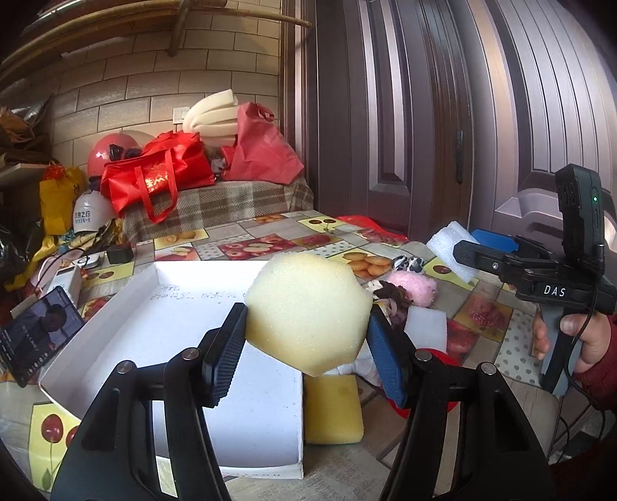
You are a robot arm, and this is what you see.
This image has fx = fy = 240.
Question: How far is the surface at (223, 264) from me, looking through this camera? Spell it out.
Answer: Thirty-eight centimetres

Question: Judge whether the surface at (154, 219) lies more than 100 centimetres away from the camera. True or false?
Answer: False

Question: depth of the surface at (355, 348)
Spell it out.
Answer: Ten centimetres

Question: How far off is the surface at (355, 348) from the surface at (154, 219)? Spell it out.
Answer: Seventy-nine centimetres

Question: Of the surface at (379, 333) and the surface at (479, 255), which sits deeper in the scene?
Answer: The surface at (479, 255)

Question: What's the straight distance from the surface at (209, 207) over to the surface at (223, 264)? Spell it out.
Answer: Forty-nine centimetres

